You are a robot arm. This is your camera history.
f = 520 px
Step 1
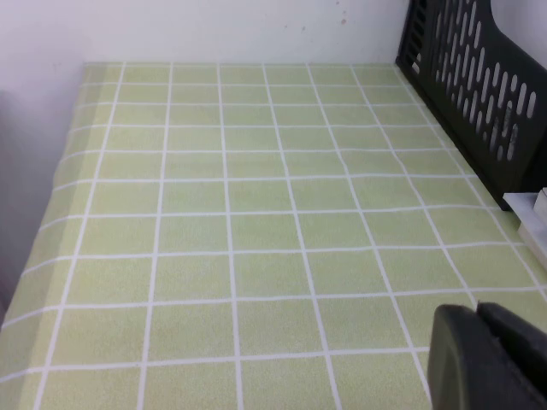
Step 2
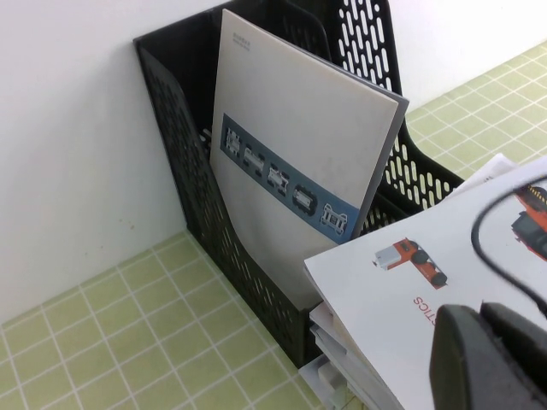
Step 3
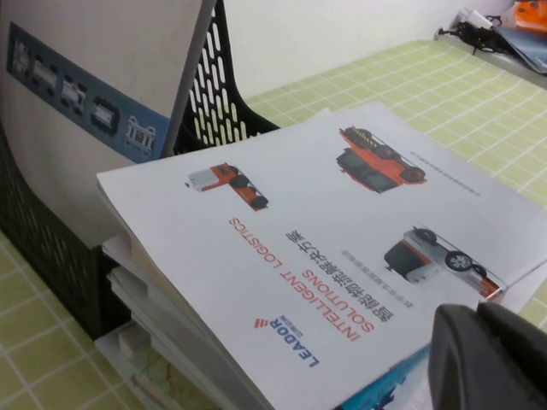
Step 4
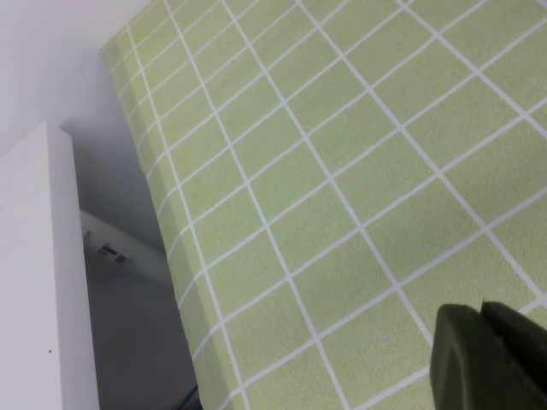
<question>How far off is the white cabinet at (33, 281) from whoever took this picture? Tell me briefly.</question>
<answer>Close to 42.5 centimeters.</answer>
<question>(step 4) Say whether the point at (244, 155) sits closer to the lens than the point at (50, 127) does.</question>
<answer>Yes.</answer>
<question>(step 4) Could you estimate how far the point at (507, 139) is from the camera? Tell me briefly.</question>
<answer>It's roughly 27.9 centimeters from the lens.</answer>
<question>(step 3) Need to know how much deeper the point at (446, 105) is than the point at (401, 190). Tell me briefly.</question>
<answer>48.4 centimeters farther.</answer>
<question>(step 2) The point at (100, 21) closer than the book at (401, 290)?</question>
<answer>No.</answer>
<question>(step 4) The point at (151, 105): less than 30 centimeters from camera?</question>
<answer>No.</answer>
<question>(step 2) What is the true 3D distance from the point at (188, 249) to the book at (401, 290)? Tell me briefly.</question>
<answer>Looks like 35.2 centimeters.</answer>
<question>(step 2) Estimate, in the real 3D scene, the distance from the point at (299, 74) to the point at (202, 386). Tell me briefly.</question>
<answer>Around 34.0 centimeters.</answer>
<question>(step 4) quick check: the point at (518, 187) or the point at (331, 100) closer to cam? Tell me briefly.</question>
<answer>The closer one is the point at (518, 187).</answer>
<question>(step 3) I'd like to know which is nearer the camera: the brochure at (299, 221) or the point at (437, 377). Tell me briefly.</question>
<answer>Closer: the point at (437, 377)</answer>
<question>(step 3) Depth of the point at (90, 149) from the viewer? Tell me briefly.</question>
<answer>Looks like 40.1 centimeters.</answer>
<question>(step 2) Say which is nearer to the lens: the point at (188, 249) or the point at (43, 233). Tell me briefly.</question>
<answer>The point at (43, 233) is in front.</answer>
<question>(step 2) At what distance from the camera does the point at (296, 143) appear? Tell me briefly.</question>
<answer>Looks like 45.4 centimeters.</answer>
